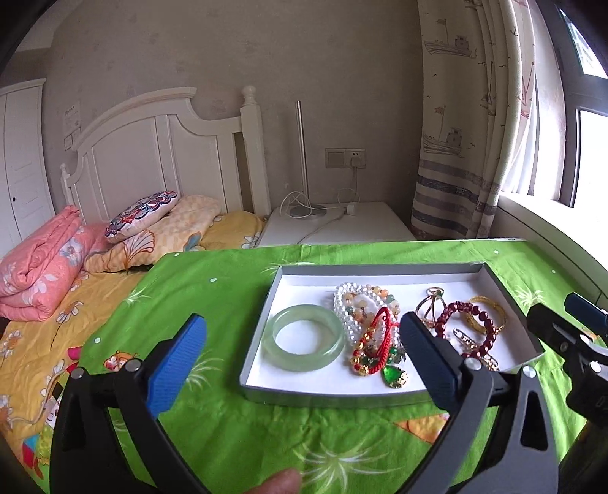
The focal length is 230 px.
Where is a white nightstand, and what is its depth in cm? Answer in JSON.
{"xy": [374, 222], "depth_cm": 83.0}
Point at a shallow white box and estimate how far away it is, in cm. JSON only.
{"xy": [334, 386], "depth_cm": 17.5}
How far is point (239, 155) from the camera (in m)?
0.935
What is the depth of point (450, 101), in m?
0.528
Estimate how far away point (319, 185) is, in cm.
100.9
